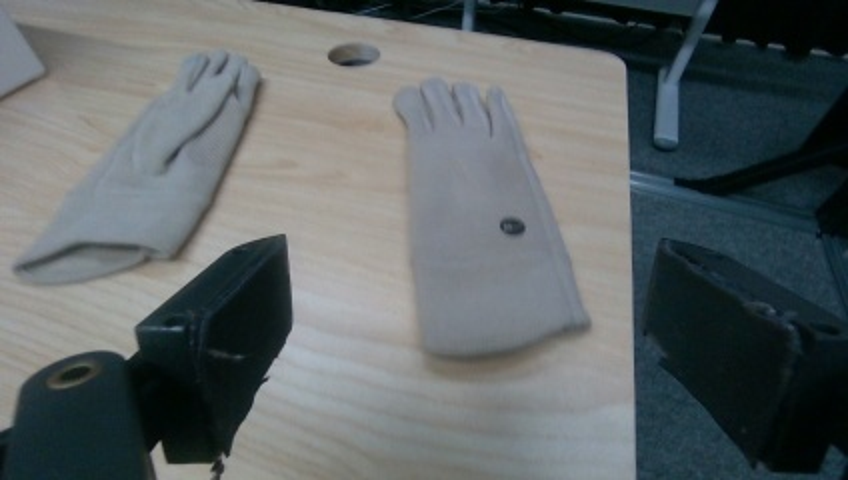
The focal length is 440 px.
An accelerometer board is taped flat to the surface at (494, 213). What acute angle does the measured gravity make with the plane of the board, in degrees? 87
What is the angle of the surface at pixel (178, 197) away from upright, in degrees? 86
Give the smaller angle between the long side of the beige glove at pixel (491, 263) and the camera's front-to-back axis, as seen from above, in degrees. 7
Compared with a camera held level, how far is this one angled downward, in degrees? 49
